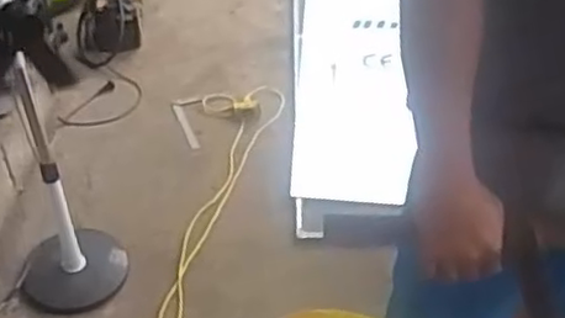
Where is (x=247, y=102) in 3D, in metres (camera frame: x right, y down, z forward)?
(-0.112, -0.176, 2.485)

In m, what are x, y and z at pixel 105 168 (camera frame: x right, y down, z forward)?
(-0.540, 0.028, 2.364)

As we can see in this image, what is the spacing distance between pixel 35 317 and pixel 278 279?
61.5 cm

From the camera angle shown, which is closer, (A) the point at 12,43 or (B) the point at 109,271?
(A) the point at 12,43

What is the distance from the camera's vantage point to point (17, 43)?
1431mm

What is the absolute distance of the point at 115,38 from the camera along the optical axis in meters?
2.798

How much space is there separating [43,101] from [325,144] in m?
0.940

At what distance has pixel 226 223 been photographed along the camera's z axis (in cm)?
213.8

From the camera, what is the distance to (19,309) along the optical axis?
1935mm

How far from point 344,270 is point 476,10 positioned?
3.847ft

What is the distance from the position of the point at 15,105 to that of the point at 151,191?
1.557ft

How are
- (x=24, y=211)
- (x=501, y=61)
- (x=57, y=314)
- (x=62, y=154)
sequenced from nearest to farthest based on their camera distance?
(x=501, y=61), (x=57, y=314), (x=24, y=211), (x=62, y=154)

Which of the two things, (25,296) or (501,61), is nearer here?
(501,61)

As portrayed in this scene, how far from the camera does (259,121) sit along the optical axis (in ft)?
8.047

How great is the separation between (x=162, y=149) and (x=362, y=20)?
0.933 meters

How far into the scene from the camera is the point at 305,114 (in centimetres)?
258.4

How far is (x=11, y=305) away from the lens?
6.398 feet

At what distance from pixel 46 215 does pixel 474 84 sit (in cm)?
156.3

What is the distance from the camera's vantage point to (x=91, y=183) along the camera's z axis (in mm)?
2315

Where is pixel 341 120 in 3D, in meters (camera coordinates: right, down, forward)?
(0.183, -0.123, 2.544)

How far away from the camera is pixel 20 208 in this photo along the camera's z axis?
2171mm

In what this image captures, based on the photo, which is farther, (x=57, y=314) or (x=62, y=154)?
(x=62, y=154)

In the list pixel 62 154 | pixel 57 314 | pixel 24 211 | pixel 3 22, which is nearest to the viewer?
pixel 3 22
